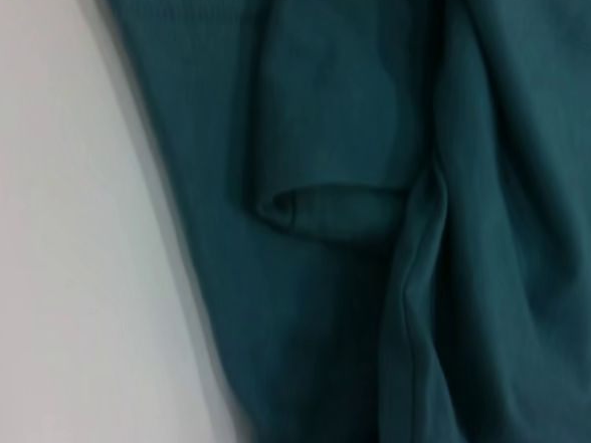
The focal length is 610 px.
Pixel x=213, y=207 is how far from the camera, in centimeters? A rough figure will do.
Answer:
19 centimeters
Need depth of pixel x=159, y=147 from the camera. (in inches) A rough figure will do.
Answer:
7 inches
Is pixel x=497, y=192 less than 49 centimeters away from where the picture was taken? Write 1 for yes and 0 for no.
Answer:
1
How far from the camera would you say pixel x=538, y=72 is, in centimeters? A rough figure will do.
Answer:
25 centimeters
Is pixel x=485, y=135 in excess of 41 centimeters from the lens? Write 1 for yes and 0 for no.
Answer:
0
